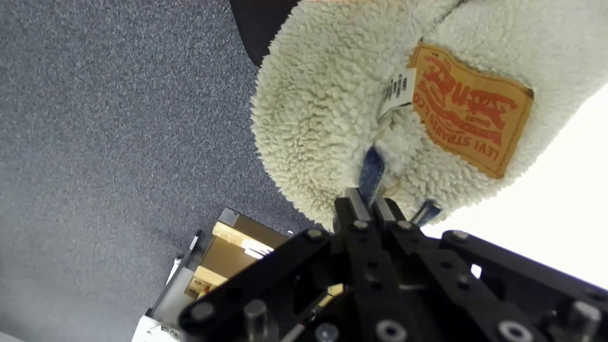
Operator: which one is more distant the surface at 222,264 or the surface at 182,22
Robot: the surface at 222,264
Operator: which one is more distant the surface at 267,206 or the surface at 97,209
Robot: the surface at 97,209
Operator: which one is more distant the surface at 173,285 or the surface at 14,42
Robot: the surface at 173,285
Operator: Length of the straight line joining the surface at 14,42 and the surface at 132,144?
Robot: about 0.79 meters
Operator: Please tell me the depth of the surface at 132,144 as seen from the camera.
Robot: about 2.07 meters
Operator: In the actual world, the surface at 182,22 is how far from the surface at 222,264?
Robot: about 1.41 meters
